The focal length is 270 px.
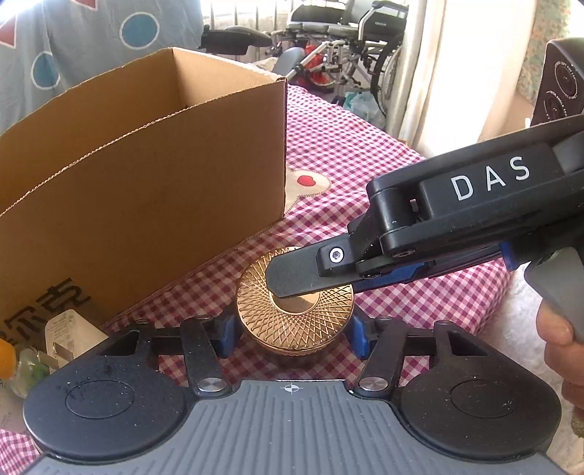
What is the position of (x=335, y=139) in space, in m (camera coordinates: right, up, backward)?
(0.048, 0.113, -0.290)

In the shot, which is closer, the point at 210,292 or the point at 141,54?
the point at 210,292

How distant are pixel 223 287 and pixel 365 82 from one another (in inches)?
52.59

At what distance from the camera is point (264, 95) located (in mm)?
126

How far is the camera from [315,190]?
9.08 inches

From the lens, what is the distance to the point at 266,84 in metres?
0.123

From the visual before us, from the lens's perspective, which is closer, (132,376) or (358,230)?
(132,376)

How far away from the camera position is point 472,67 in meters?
0.665

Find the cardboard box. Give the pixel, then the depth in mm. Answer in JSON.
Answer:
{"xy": [146, 205], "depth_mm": 122}

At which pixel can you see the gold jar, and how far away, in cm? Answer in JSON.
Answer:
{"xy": [295, 310], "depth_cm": 11.4}

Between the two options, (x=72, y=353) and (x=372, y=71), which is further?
(x=372, y=71)

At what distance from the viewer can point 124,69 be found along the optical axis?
0.205 m

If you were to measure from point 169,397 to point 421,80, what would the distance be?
3.795 feet

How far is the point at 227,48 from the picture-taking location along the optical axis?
35.95 inches

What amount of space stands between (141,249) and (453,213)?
0.146 m

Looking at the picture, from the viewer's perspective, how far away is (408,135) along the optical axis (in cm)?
102.2

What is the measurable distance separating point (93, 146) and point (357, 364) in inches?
12.96

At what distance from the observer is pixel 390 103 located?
3.570 feet

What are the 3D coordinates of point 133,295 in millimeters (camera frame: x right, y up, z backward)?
(-103, -35, -152)
